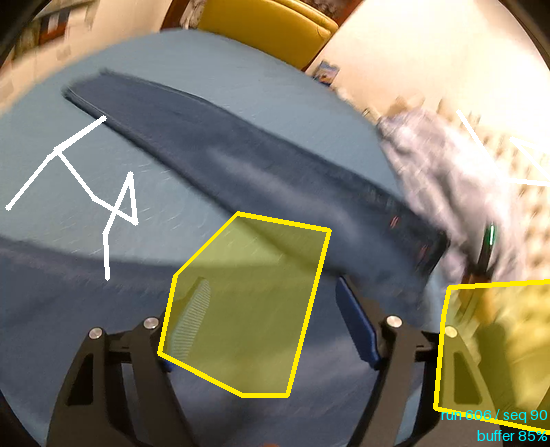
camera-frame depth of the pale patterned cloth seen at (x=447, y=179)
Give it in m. ~0.621 m.
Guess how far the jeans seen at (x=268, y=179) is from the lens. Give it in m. ~0.347 m.
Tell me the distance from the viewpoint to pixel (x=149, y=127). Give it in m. ~0.273 m.
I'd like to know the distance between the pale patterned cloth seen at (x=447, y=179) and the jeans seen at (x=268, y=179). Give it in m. ~0.749 m.
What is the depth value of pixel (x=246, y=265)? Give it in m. ~0.251 m.
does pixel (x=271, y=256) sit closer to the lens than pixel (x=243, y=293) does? No.
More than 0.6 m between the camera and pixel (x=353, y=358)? No.
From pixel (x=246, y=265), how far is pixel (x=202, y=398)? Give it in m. ~0.163 m.
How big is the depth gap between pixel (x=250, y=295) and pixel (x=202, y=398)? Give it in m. ~0.085 m.
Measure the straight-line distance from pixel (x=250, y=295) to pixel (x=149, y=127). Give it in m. ~0.297 m.
